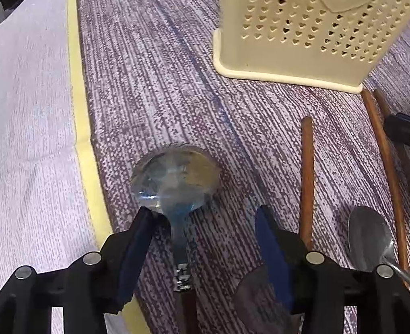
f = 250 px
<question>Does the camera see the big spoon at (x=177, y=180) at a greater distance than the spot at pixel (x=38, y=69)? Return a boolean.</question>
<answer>False</answer>
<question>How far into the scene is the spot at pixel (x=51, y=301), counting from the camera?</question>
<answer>6.4 cm.</answer>
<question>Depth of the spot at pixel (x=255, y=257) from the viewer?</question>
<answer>12.3 cm.</answer>
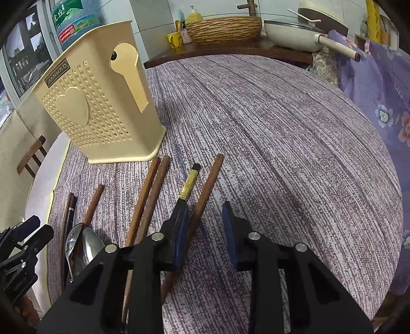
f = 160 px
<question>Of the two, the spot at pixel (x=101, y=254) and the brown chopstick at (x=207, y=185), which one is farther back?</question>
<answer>The brown chopstick at (x=207, y=185).</answer>
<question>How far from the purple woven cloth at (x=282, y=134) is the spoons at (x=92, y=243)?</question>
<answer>23.8 cm.</answer>
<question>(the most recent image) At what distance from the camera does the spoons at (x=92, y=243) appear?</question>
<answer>10.9 cm.</answer>
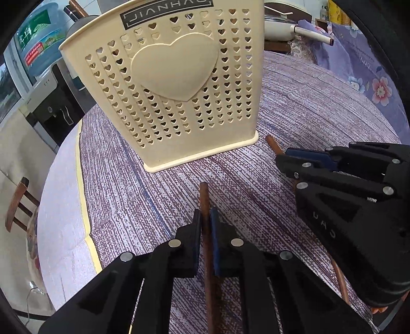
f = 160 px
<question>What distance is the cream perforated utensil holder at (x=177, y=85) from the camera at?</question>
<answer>9.5 cm.</answer>
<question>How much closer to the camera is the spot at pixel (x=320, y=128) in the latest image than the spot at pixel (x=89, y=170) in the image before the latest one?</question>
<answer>2.8 cm.</answer>
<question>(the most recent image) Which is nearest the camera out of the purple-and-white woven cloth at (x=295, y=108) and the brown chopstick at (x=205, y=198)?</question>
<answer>The brown chopstick.</answer>
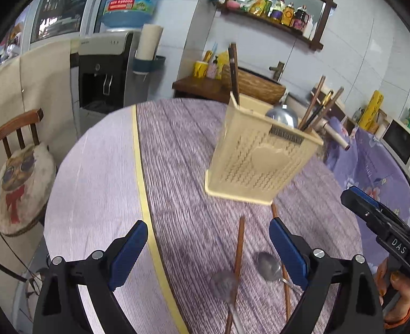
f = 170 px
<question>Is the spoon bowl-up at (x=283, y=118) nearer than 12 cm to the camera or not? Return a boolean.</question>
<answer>False</answer>
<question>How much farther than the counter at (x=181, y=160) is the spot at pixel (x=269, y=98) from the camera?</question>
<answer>44.2 cm.</answer>
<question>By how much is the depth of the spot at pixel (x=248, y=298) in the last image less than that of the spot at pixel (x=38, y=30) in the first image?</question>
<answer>3.5 cm.</answer>
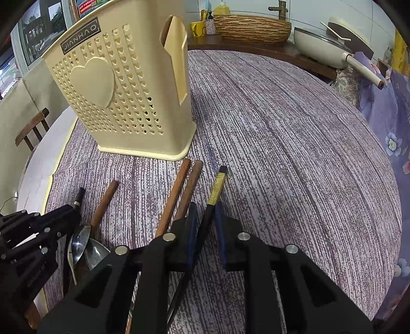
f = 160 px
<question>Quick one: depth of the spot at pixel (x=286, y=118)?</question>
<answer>19.4 cm.</answer>
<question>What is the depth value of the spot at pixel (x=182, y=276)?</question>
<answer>9.8 cm.</answer>
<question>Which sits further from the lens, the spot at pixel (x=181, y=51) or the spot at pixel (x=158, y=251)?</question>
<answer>The spot at pixel (x=181, y=51).</answer>
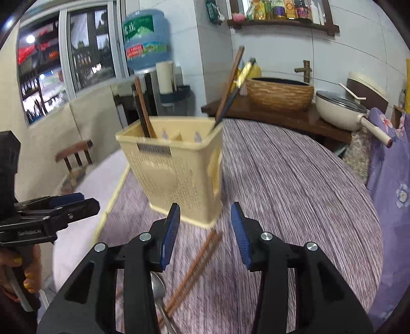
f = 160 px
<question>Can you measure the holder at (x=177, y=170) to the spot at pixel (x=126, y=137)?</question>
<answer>8.3 cm.</answer>
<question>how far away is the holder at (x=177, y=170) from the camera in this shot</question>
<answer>18.2 cm.</answer>
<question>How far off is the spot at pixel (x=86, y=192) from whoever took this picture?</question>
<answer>33.9 cm.</answer>
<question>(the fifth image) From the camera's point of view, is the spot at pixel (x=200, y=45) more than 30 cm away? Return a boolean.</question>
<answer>True</answer>
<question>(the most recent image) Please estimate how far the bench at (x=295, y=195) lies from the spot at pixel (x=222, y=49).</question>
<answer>100.5 cm.</answer>
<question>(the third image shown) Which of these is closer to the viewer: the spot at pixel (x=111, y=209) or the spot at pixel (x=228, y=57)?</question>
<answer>The spot at pixel (x=228, y=57).</answer>
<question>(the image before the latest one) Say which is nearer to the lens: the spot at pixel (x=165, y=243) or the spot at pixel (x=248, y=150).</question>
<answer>The spot at pixel (x=165, y=243).</answer>
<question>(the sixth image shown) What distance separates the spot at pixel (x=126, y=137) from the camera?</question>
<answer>18.9 cm.</answer>
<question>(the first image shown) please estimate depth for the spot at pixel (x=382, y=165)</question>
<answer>15.0 cm.</answer>
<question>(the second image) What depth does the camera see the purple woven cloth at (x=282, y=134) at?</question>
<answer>17.0 cm.</answer>
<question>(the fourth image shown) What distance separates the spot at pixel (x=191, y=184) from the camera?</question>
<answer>27.9 cm.</answer>
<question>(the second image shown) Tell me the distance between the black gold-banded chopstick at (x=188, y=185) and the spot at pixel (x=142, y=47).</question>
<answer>86.7 cm.</answer>
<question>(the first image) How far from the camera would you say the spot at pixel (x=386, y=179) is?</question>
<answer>14.6 cm.</answer>
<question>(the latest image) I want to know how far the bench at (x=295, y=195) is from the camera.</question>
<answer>27.2 cm.</answer>
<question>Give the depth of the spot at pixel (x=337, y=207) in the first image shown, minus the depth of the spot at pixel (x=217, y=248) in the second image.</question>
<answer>2.6 cm.</answer>
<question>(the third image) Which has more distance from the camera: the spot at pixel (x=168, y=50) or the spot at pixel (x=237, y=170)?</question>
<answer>The spot at pixel (x=237, y=170).</answer>
